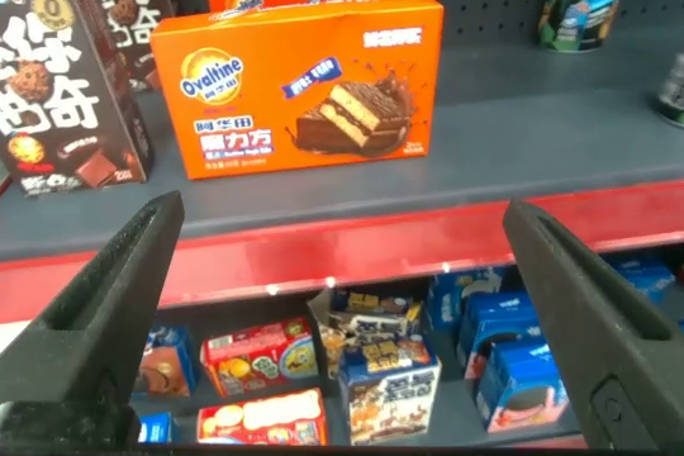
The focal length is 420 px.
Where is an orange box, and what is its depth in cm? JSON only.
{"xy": [300, 81], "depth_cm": 26.8}
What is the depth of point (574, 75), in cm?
41.1
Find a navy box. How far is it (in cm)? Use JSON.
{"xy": [522, 399], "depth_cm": 51.6}
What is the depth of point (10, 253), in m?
0.271
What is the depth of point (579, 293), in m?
0.088
